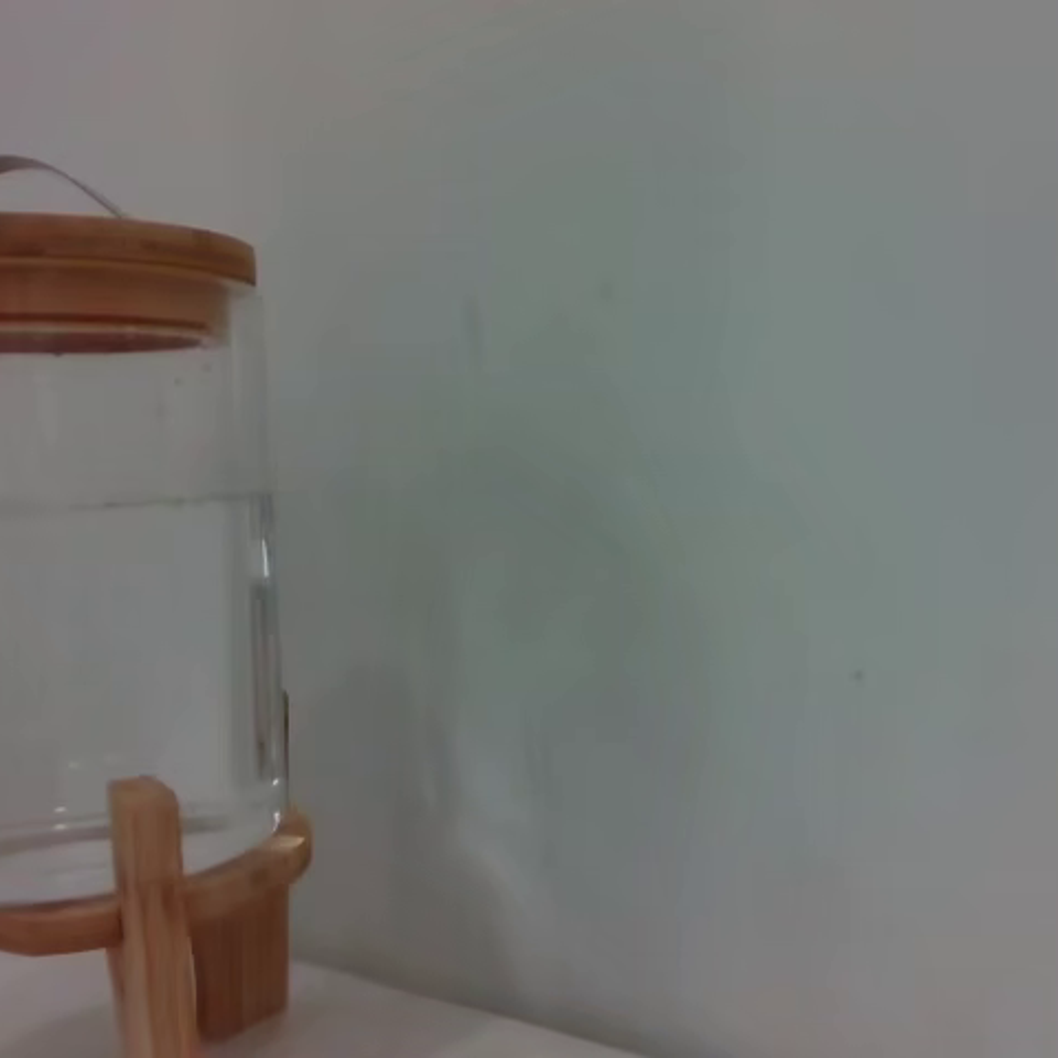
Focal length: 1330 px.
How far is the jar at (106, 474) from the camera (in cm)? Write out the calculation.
Physical span ≈ 22.0 cm
Endpoints: (106, 217), (106, 889)
Span in pixels = 889 - 217 = 672 px
Depth = focal length × physical span / span in pixels = 1330 × 22.0 / 672 = 43.5 cm
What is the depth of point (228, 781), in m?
0.477
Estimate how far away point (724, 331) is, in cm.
51.3
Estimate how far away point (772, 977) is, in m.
0.525
